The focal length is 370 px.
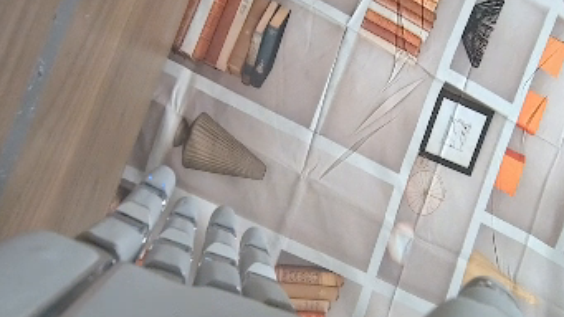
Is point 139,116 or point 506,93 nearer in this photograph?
point 139,116

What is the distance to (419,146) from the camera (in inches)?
22.81

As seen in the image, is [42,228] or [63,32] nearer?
[63,32]

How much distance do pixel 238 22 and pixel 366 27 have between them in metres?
0.191

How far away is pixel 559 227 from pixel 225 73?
58.4 cm

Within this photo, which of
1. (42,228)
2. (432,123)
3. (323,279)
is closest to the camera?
(42,228)

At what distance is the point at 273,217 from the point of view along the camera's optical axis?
1.734 feet

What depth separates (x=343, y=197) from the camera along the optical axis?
55.0 centimetres

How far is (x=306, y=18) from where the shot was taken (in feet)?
1.860

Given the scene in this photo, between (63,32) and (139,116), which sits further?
(139,116)

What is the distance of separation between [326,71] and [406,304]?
349mm

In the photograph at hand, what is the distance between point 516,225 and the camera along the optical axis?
598 millimetres

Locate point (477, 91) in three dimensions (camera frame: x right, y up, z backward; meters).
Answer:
(0.307, 0.094, -0.605)

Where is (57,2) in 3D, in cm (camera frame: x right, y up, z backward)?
(-13.6, 8.6, -22.8)

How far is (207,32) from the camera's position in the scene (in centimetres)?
53.7

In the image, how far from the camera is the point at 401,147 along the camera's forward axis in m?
0.574

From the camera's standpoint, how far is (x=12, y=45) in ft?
0.652

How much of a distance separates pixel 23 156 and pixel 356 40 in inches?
18.41

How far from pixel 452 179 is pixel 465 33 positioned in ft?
0.696

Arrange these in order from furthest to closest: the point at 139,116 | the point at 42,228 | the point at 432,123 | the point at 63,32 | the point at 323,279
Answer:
the point at 432,123, the point at 323,279, the point at 139,116, the point at 42,228, the point at 63,32

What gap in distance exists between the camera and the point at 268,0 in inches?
22.00

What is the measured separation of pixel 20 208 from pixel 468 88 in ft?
1.993

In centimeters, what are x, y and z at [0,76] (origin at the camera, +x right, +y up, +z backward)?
(-15.0, 4.0, -19.7)
